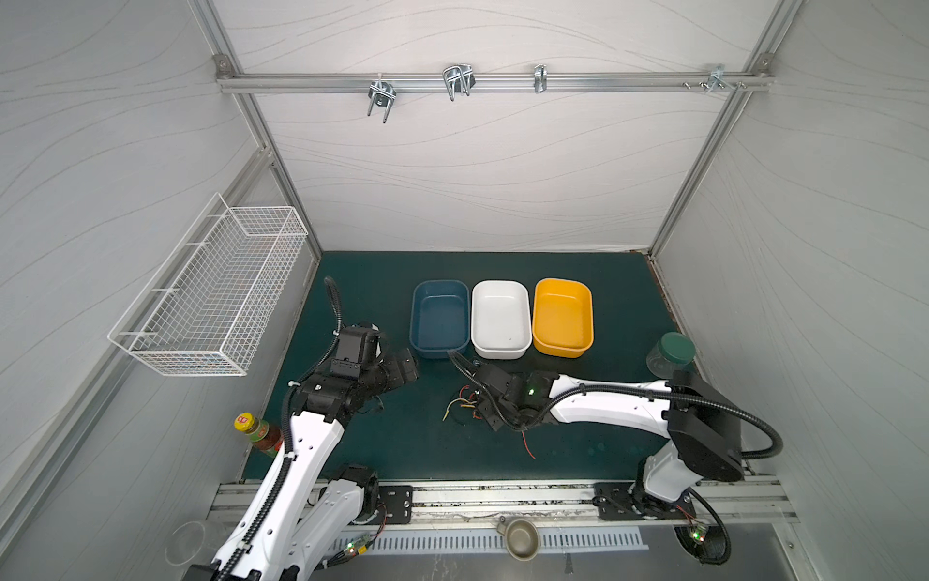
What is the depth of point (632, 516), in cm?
73.4
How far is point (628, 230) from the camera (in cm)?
120.5
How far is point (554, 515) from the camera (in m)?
0.74
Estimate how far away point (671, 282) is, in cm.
121.4
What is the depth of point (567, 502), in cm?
76.8
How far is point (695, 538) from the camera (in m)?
0.74
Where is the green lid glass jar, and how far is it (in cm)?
(670, 355), 86.7 cm
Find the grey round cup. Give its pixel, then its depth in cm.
(522, 541), 70.4 cm
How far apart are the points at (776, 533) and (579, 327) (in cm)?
58.6
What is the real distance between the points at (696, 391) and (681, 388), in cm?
1.8
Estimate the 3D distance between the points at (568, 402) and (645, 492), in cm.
27.1
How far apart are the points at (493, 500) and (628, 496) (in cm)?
28.9
